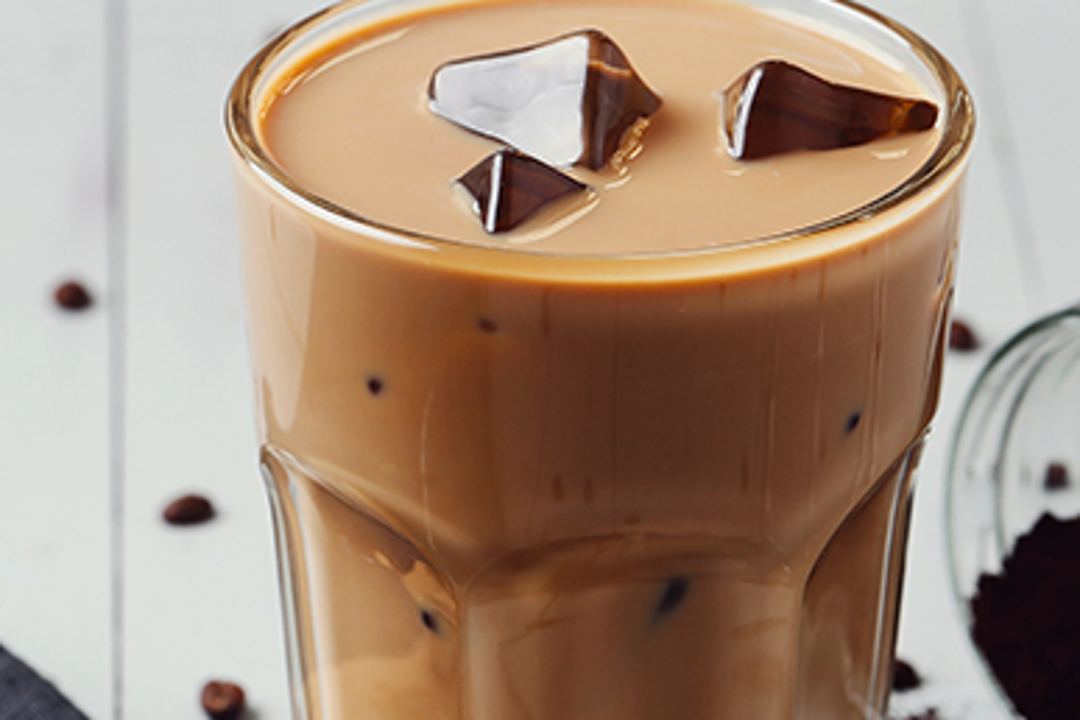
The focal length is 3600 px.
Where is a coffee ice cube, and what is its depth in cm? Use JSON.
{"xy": [551, 99], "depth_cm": 42.6}
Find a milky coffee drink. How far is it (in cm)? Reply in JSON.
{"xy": [601, 484], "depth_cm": 41.9}
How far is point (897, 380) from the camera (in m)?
0.432
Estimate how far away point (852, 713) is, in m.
0.467
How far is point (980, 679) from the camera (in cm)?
56.5
